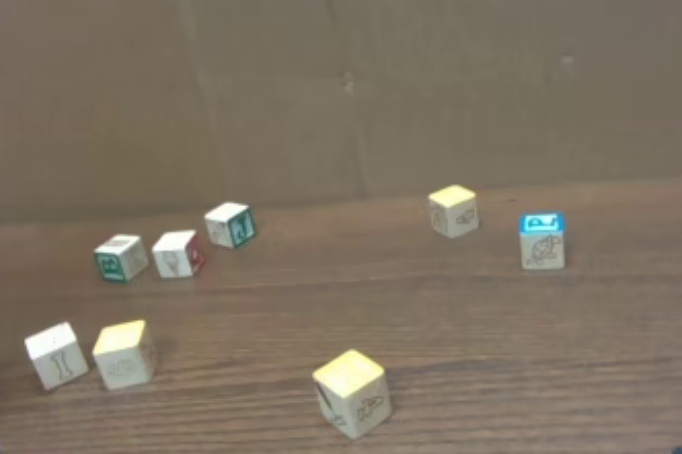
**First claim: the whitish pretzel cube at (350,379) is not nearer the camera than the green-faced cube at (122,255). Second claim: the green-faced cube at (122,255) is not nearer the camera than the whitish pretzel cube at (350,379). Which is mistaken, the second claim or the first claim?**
the first claim

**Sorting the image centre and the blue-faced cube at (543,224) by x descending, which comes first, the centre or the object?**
the object

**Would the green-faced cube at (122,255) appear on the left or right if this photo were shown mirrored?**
right

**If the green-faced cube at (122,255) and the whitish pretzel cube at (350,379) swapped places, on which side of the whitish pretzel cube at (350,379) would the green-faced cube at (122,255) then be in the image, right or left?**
right

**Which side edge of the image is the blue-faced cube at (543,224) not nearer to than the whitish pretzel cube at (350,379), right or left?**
left

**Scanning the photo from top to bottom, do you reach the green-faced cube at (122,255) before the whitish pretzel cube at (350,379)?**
yes

